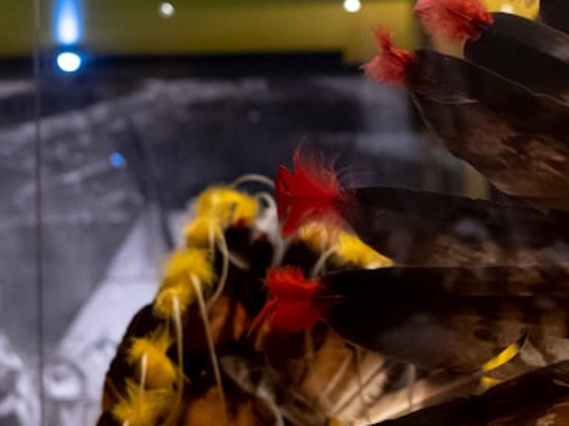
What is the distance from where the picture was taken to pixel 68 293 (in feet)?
7.80

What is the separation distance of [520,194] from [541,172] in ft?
0.09

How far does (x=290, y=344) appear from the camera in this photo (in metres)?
2.05

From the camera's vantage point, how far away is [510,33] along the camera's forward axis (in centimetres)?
132

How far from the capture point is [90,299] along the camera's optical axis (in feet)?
7.79

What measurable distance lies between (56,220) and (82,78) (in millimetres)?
241

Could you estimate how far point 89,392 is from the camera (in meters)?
2.36

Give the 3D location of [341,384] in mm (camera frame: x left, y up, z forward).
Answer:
(-86, -259, 2090)

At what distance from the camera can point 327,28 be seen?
2309 mm

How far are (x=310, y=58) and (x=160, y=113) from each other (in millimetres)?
272

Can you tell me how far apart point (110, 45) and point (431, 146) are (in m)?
0.56

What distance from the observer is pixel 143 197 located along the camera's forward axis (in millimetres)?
2412

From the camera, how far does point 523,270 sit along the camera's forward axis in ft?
4.16

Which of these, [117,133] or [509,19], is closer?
[509,19]

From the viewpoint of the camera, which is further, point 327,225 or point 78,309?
point 78,309

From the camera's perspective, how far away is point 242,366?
2084 millimetres

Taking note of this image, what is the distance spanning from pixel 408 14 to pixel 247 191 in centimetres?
41

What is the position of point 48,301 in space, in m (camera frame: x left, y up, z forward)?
(0.39, -0.15, 2.38)

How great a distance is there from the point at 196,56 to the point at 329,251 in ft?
1.60

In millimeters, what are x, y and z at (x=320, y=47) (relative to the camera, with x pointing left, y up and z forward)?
(-61, 274, 2337)
